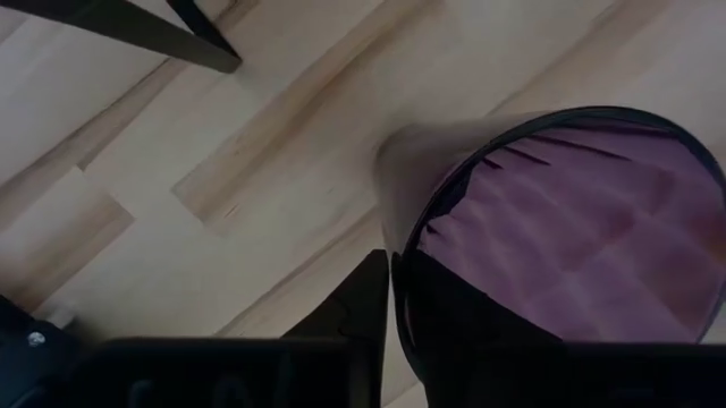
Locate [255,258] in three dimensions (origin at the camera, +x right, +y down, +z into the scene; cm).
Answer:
(-7.5, 3.5, 25.3)

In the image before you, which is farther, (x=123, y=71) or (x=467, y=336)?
(x=123, y=71)

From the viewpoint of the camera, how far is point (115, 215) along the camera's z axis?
0.234 m

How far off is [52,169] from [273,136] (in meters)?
0.136

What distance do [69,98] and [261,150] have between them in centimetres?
11.2

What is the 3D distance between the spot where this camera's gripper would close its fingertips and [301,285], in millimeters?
167

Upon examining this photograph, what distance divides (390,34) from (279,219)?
0.137 meters

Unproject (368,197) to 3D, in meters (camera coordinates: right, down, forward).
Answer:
(0.002, -0.007, 0.249)

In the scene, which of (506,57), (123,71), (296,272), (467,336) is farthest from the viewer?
(296,272)

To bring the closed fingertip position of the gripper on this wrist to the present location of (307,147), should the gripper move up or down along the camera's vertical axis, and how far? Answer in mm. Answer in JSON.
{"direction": "up", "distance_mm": 57}

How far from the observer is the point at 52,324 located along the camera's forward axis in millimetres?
229

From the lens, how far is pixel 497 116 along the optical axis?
0.241 meters

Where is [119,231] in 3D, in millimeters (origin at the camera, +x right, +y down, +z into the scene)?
(-160, 16, 237)

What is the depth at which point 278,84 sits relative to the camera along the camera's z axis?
223 millimetres

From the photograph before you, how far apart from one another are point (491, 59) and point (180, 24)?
18.7cm

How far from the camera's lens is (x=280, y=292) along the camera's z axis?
10.32 inches

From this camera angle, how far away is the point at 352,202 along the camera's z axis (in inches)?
9.79

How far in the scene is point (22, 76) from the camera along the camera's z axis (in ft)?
0.681

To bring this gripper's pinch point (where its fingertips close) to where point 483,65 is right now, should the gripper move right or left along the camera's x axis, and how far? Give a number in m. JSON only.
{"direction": "right", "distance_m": 0.065}

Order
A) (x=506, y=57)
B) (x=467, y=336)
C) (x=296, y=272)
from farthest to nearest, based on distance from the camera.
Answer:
(x=296, y=272) → (x=506, y=57) → (x=467, y=336)

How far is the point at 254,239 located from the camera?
0.817 ft

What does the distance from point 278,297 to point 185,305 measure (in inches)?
2.55

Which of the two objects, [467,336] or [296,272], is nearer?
[467,336]

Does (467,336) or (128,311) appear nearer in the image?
(467,336)

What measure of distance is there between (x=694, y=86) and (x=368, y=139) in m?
0.229

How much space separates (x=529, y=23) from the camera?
22.8 centimetres

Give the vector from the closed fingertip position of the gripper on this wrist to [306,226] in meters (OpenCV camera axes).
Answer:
(-0.050, -0.006, 0.141)
